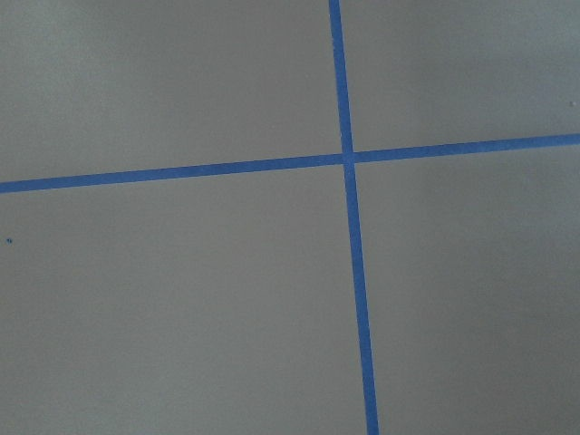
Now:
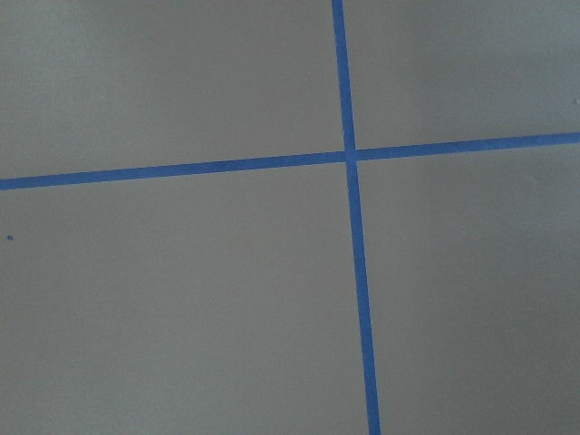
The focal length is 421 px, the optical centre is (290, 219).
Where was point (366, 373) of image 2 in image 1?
[365, 374]
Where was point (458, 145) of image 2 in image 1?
[455, 147]
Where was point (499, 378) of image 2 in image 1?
[497, 379]
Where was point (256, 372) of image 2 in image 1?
[255, 373]
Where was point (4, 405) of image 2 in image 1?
[5, 407]
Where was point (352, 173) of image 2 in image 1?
[350, 175]
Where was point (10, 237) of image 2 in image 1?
[9, 241]
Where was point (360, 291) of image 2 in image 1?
[358, 292]
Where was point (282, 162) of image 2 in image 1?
[280, 165]
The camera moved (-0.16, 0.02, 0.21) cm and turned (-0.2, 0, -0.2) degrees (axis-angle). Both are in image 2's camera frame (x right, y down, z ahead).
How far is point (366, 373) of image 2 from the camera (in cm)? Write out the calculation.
In image 1: (365, 374)
Lens distortion: small
Corrected for the turn = (365, 374) rotated by (0.2, 0, 0.2) degrees = (364, 373)
Disparity in x = 364 - 366 = -2 px, too small to triangulate
Depth ~ 37.0 cm
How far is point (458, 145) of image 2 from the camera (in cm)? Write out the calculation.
In image 1: (455, 147)
Lens distortion: small
Corrected for the turn = (455, 147) rotated by (0.2, 0, 0.2) degrees = (455, 146)
Disparity in x = 455 - 458 = -3 px, too small to triangulate
Depth ~ 37.6 cm
